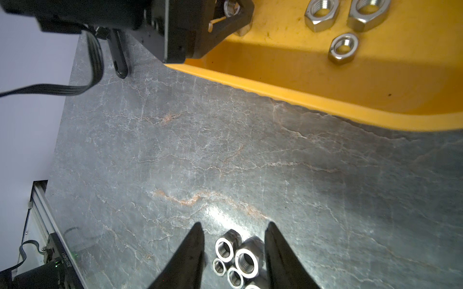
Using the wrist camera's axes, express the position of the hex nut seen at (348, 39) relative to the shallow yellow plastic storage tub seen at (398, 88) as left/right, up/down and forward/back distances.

2.8cm left, then 3.9cm up, then 1.1cm forward

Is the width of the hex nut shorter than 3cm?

Yep

